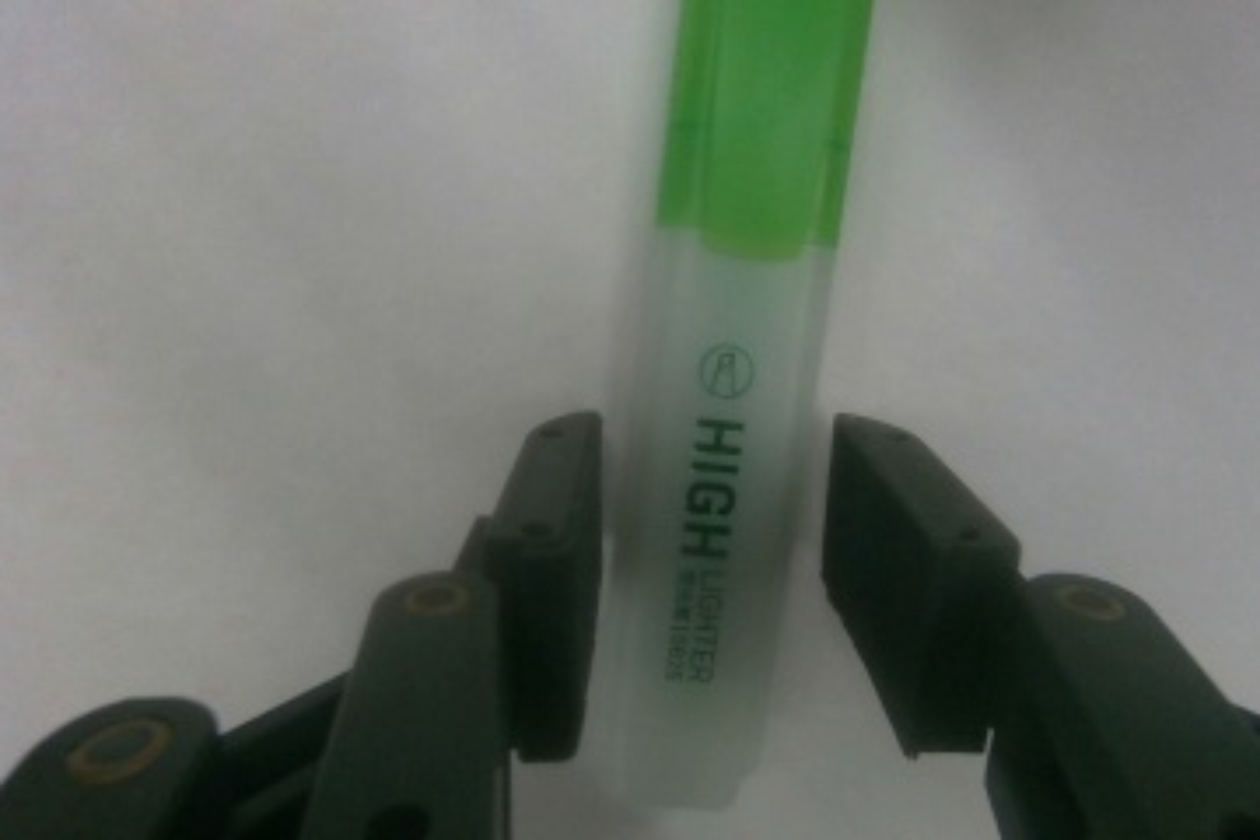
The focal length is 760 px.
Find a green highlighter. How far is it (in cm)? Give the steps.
Location: (747, 435)
Endpoints: (638, 386), (808, 408)
Size in the image = sqrt((808 - 638)**2 + (408 - 386)**2) = 171 px
Real size ~ 2.1 cm
Depth = focal length * real size / size in the image = 760 * 2.1 / 171 = 9.3 cm
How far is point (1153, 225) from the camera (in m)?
0.118
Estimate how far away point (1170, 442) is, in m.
0.125
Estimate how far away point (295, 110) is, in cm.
11.0
